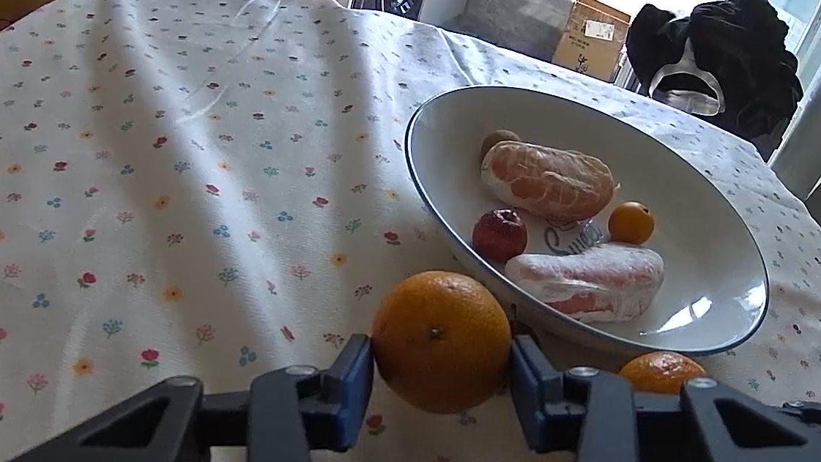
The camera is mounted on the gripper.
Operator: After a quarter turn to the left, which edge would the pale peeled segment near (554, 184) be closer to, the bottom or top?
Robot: top
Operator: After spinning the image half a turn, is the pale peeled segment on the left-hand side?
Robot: yes
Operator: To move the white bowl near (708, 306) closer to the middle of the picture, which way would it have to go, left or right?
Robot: left
